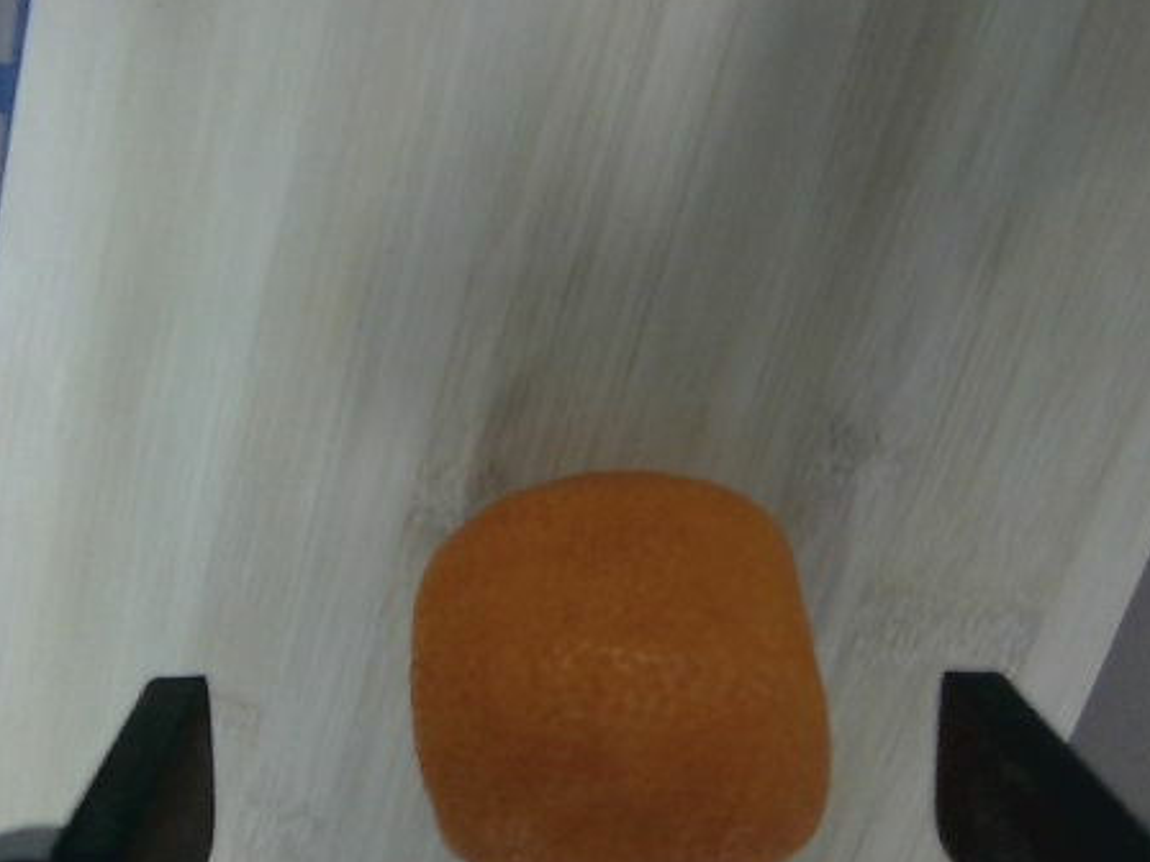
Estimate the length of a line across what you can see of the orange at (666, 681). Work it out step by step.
True size: about 6.7 cm
Endpoints: (411, 681), (820, 681)
Size in pixels = 820 - 411 = 409 px
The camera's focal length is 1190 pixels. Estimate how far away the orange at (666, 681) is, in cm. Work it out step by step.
Depth = focal length * true size / size in pixels = 1190 * 6.7 / 409 = 19.5 cm
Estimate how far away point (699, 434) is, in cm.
24.1
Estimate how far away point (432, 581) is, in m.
0.21
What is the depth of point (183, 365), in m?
0.24
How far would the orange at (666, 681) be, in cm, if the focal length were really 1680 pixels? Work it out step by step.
Depth = focal length * true size / size in pixels = 1680 * 6.7 / 409 = 27.5 cm
